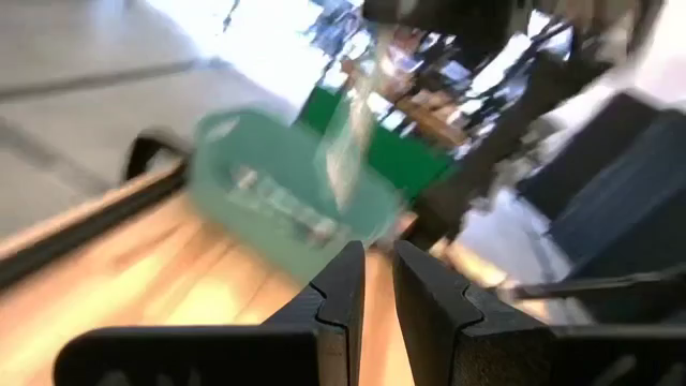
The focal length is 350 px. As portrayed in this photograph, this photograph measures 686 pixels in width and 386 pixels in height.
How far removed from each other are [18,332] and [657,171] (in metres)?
3.83

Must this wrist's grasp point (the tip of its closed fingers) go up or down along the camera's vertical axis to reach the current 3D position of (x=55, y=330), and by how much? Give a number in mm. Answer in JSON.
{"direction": "down", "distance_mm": 94}

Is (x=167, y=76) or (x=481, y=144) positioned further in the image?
(x=167, y=76)

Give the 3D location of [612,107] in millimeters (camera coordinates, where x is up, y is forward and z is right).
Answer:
(938, 3624, 2807)

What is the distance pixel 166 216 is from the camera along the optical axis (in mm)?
445

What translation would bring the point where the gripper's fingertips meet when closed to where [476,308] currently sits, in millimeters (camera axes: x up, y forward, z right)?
(-2, -45, 14)

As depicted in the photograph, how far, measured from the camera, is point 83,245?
358mm

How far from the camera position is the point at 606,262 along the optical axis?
2887mm

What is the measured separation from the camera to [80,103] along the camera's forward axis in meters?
1.85

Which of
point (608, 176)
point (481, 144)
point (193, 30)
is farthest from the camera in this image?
point (193, 30)

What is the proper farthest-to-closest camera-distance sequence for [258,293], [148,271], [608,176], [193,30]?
[193,30], [608,176], [258,293], [148,271]

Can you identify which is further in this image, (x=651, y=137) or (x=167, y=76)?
(x=651, y=137)

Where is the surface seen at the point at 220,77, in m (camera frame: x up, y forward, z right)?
(1.040, 3.023, -1.103)

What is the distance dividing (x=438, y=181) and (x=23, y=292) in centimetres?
53.6

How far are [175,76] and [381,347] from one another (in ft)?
9.17

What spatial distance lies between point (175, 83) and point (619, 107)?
4.19m

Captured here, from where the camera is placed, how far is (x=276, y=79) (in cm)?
366.6

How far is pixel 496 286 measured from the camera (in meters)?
0.63

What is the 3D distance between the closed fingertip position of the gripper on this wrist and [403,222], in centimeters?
60.1

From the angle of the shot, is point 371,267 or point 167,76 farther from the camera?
point 167,76

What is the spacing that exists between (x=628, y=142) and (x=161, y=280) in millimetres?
4146

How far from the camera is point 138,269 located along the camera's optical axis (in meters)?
0.37

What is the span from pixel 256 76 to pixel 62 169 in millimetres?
2357

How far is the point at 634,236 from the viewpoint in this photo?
9.045 feet

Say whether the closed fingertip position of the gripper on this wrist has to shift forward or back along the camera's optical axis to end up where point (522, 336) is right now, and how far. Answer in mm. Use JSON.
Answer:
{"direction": "back", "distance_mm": 67}

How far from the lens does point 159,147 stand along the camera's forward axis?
493mm

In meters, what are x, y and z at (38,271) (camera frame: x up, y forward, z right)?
(-0.070, 0.318, -0.286)
